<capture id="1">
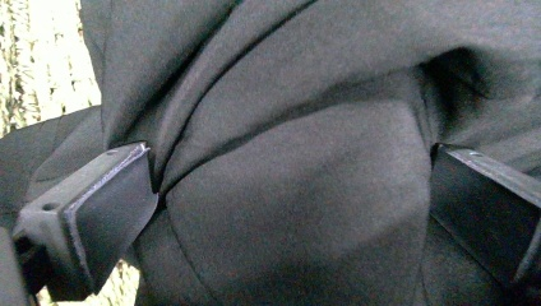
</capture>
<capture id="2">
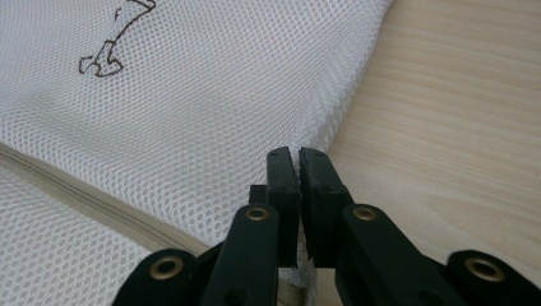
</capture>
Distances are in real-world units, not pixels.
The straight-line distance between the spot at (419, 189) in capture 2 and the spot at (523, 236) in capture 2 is 0.050 metres.
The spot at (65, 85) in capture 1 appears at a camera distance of 0.135 metres.
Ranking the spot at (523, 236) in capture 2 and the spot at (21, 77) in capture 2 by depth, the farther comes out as the spot at (21, 77) in capture 2.
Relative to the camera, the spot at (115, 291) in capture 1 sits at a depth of 0.125 metres.
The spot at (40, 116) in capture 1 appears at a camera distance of 0.133 metres.
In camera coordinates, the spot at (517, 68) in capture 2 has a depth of 0.178 metres.
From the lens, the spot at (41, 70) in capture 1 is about 0.135 metres away.
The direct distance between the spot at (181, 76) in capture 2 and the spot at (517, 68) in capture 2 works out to 0.223 metres.
